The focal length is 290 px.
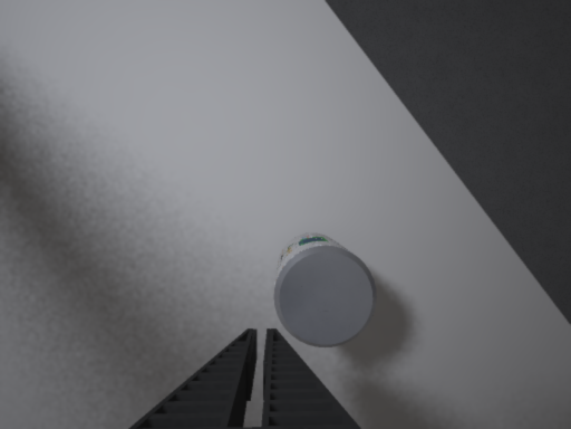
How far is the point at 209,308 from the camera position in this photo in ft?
1.032

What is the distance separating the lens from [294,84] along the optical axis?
0.308m

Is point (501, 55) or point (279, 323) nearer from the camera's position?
point (279, 323)

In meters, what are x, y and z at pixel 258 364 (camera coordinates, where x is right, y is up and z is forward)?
(-0.030, -0.164, 0.316)

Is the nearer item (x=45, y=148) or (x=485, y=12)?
(x=45, y=148)

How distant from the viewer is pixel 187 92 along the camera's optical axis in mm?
308

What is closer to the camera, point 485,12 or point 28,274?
point 28,274

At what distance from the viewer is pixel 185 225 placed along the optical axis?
1.024ft

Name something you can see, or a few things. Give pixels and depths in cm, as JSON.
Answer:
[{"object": "can", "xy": [322, 292], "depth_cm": 20.3}]

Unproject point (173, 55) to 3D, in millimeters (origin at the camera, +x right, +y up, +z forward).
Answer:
(-119, 169, 307)

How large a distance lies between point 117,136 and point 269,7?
21.2 cm

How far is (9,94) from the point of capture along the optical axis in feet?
1.011

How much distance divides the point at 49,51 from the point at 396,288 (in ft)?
1.476

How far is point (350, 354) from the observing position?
31.6 cm

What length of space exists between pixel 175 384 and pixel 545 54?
154.3 centimetres

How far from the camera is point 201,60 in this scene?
30.8 centimetres

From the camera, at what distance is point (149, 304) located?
31.4cm

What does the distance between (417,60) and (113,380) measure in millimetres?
1268
